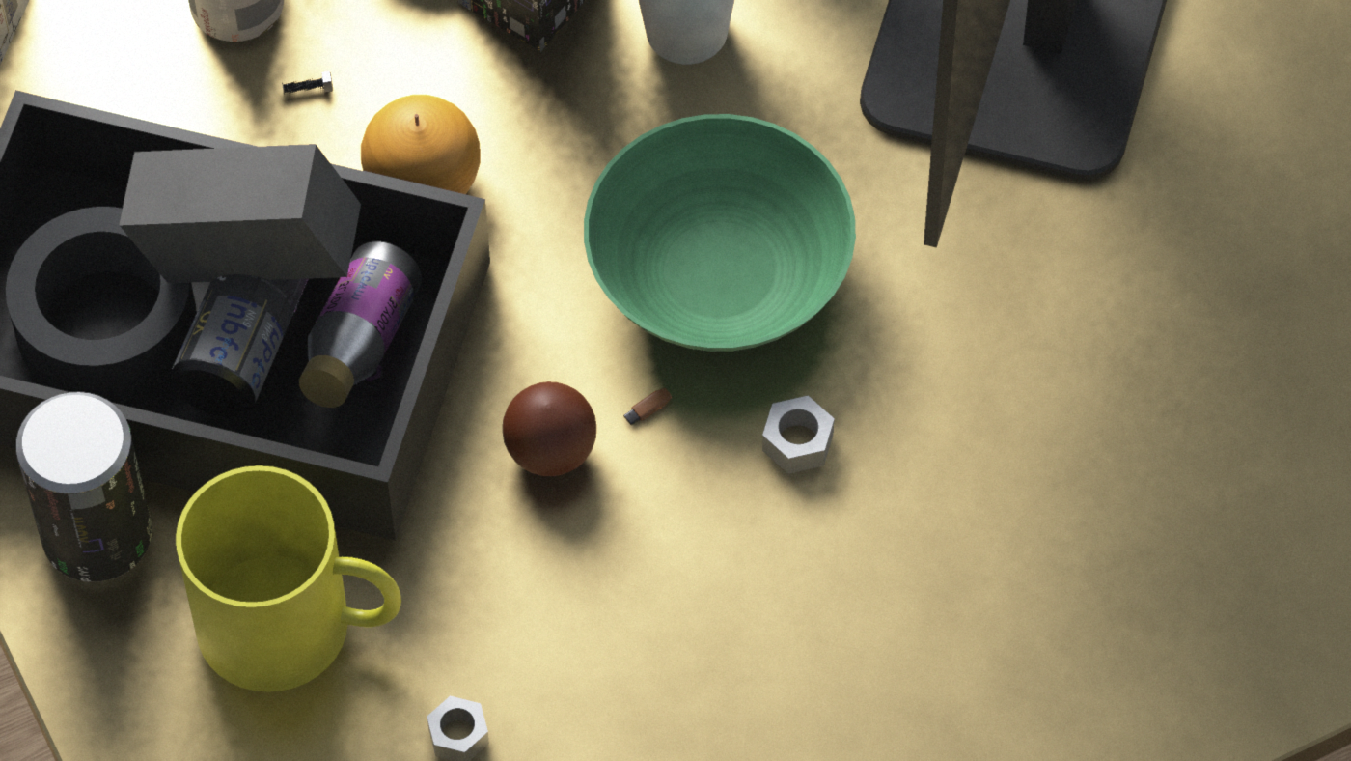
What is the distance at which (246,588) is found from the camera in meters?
2.707

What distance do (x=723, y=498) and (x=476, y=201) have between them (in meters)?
0.233

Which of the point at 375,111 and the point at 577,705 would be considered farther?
the point at 375,111

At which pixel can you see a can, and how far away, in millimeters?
(84, 487), 2610 millimeters

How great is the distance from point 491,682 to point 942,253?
1.311ft

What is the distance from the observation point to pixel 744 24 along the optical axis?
9.529 ft

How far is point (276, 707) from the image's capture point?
8.772 ft

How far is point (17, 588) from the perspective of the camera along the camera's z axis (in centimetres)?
271.3

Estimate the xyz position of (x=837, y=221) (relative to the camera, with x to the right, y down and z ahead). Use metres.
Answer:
(0.099, -0.097, 2.790)

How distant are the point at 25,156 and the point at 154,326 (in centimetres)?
15.9

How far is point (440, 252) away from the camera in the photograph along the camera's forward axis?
9.217 feet

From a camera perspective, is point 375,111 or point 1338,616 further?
point 375,111

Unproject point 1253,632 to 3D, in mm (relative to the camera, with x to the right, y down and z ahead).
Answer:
(341, 148, 2694)

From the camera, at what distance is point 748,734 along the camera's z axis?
8.738 feet

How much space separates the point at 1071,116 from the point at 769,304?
0.761ft

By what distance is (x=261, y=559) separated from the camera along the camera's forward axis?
271.7cm

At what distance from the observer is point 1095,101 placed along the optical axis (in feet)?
9.392
